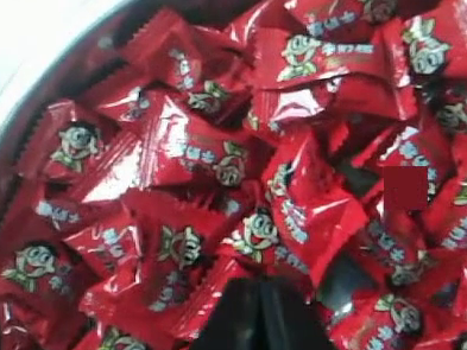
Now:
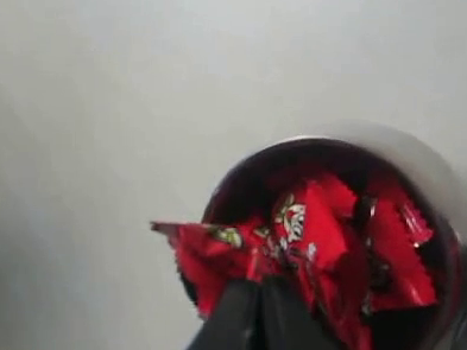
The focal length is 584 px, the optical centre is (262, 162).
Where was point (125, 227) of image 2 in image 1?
out of view
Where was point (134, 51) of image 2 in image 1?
out of view
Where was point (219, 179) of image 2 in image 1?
out of view
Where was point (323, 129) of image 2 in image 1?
out of view
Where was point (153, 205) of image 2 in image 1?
out of view
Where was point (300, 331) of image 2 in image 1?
on the gripper
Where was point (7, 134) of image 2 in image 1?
out of view
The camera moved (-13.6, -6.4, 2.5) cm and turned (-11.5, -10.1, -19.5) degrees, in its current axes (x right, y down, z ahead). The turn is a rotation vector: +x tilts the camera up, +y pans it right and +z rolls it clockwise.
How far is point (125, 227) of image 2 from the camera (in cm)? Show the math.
In image 1: out of view, so can't triangulate
Estimated depth ~ 26.5 cm
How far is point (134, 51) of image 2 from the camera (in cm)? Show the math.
In image 1: out of view, so can't triangulate
Estimated depth ~ 26.0 cm
